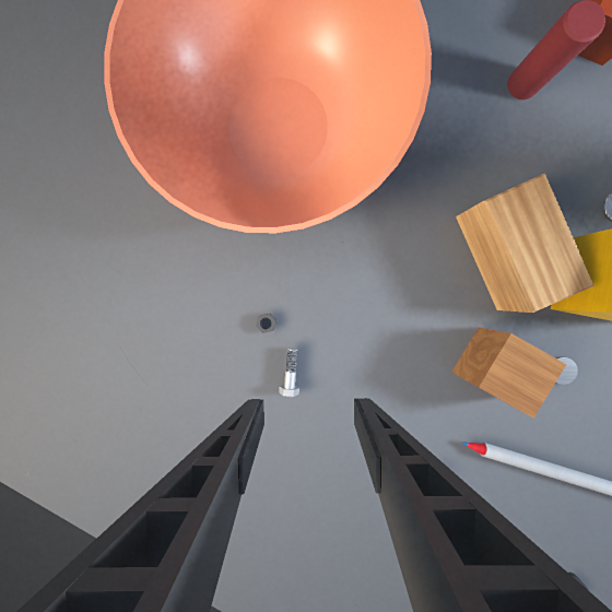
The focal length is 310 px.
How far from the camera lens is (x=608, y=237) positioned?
7.33 inches

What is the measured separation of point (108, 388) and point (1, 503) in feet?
4.883

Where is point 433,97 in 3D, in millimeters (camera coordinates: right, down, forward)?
(90, -147, 220)

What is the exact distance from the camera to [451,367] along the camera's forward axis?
0.738ft

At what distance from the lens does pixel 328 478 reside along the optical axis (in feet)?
0.755

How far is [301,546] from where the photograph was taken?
23.2cm

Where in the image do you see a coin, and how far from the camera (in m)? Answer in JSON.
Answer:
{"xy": [568, 371], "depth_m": 0.220}

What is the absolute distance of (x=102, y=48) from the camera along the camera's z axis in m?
0.226

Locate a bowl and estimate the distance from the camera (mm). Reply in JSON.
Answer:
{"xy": [267, 103], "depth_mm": 220}

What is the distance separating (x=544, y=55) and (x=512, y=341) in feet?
0.558

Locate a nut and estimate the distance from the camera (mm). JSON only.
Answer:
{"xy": [260, 326], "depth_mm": 222}

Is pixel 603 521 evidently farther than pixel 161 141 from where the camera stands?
Yes

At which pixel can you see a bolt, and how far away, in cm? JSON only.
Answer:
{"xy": [290, 375], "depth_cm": 21.9}

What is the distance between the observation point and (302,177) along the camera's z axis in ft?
0.720

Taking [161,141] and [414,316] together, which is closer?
[161,141]

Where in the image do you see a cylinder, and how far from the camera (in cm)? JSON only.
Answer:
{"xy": [557, 48], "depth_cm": 17.6}

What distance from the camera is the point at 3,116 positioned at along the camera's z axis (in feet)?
0.756

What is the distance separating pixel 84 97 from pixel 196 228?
0.126m

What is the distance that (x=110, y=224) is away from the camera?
0.755 ft

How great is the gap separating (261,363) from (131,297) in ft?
0.356

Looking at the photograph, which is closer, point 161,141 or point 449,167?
point 161,141

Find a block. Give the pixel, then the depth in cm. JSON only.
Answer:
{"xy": [509, 369], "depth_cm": 18.7}

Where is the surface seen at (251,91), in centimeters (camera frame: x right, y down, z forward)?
(-3.8, -15.2, 22.0)
